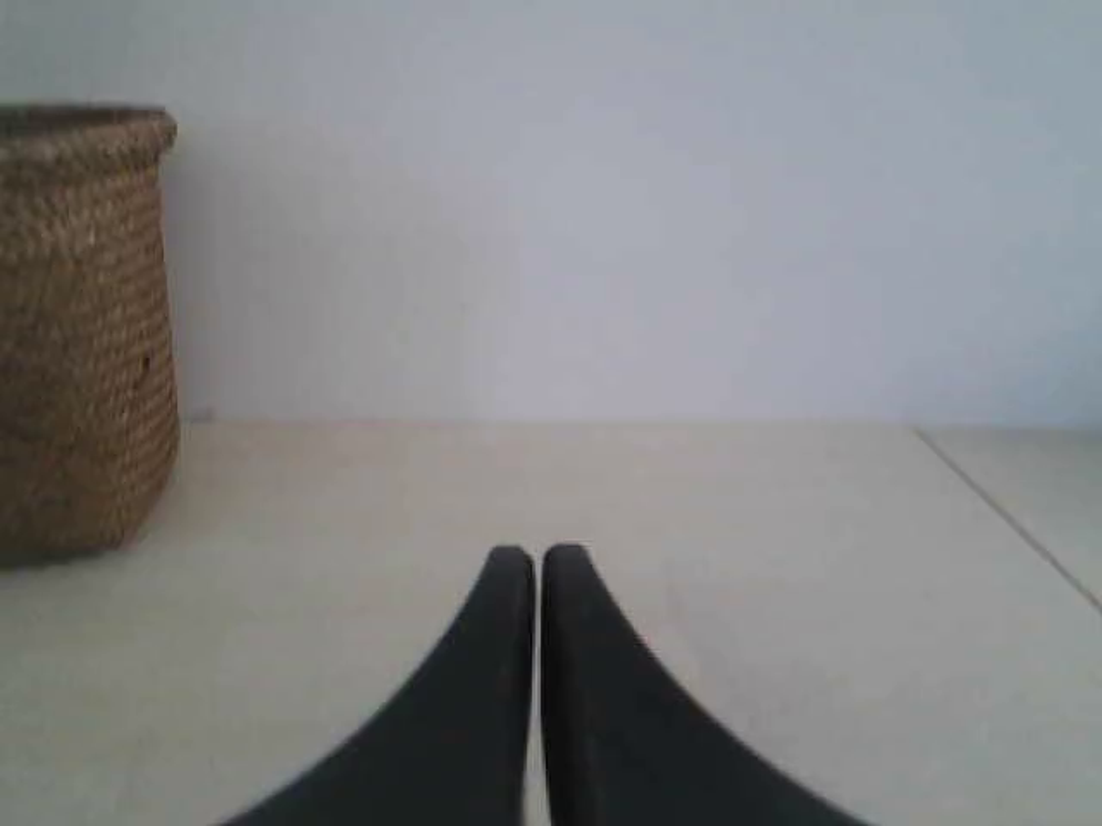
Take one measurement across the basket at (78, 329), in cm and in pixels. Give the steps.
Actual span ≈ 30.0 cm
Edges: (90, 107), (90, 554)
Apparent span = 554 - 107 = 447 px
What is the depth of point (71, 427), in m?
0.484
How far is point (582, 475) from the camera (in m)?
0.623
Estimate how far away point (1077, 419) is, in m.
0.735
